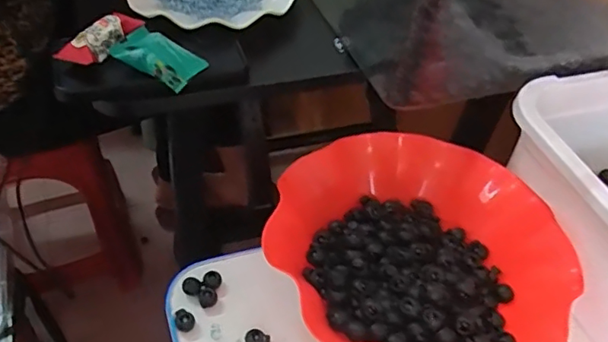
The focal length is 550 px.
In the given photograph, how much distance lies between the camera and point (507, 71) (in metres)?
0.491

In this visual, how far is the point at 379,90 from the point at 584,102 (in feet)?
0.587

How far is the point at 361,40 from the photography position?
539mm

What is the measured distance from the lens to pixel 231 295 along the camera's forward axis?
45.0 centimetres

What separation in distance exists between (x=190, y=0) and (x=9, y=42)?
0.322 metres

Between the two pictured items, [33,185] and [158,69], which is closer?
[158,69]

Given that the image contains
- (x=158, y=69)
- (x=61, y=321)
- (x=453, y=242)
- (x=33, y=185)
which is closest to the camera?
(x=158, y=69)

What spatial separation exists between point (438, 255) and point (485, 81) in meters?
0.154

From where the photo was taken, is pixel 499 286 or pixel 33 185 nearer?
pixel 499 286

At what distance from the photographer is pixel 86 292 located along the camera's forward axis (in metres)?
1.082

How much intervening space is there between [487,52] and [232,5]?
0.237 metres

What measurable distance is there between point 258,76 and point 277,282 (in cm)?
17.9

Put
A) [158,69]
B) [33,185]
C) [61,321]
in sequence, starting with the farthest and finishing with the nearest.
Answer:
[33,185]
[61,321]
[158,69]

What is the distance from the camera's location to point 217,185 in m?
1.277

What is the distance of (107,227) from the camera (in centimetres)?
106.8

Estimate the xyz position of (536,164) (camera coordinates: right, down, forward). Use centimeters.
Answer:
(19.5, -0.4, 49.9)

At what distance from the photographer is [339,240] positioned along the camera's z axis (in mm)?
469

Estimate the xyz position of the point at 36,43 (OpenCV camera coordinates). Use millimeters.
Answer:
(-375, -179, 740)

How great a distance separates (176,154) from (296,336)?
0.834m

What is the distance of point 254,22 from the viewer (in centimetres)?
51.3

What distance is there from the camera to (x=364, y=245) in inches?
18.21

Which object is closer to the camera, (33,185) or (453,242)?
(453,242)

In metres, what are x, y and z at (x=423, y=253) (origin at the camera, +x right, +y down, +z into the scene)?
(0.096, 0.068, 0.464)
